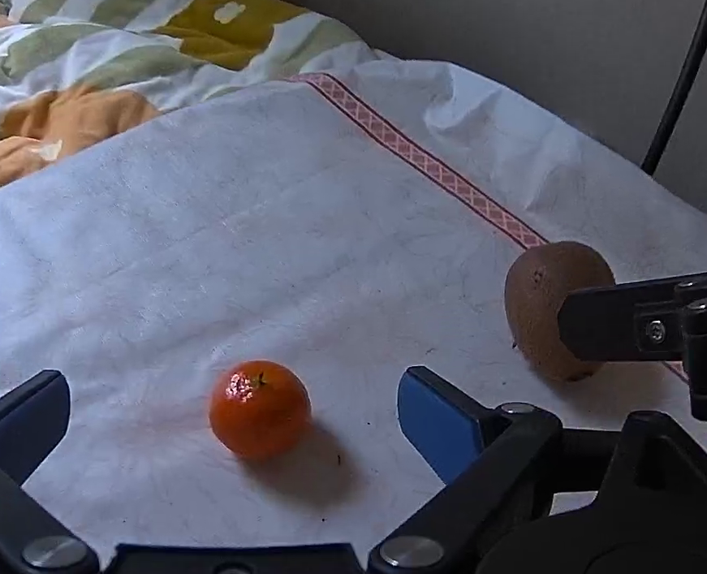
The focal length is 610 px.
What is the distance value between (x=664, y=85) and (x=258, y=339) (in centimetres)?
67.7

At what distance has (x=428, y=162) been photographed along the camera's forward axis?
0.356 m

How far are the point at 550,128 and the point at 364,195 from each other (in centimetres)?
11.2

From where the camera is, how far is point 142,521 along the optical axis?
7.95 inches

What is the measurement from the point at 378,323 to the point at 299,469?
8.0 cm

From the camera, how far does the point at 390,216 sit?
32.4 centimetres

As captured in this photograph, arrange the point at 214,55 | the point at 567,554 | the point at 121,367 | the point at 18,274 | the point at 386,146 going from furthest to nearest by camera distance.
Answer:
the point at 214,55 → the point at 386,146 → the point at 18,274 → the point at 121,367 → the point at 567,554

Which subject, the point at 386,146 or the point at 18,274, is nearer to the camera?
the point at 18,274

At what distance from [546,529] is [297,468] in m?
0.166

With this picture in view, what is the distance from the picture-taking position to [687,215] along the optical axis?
25.6 centimetres

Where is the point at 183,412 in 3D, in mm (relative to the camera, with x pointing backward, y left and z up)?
(-237, 68, -52)

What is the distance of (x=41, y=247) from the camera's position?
292mm

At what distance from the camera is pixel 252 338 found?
0.869ft

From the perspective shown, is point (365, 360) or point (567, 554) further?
point (365, 360)

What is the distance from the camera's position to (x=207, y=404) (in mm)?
240

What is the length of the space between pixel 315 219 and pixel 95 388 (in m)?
0.144

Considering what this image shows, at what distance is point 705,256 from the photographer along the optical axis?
0.254m

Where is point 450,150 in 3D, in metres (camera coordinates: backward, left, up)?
(-0.363, -0.061, 0.082)

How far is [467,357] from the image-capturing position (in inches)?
10.46

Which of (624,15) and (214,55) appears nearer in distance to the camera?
(624,15)

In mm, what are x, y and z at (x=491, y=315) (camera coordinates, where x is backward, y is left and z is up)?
(-282, -66, -14)

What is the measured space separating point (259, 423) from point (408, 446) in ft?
0.203

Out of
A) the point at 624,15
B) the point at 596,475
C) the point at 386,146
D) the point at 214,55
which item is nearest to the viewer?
the point at 596,475
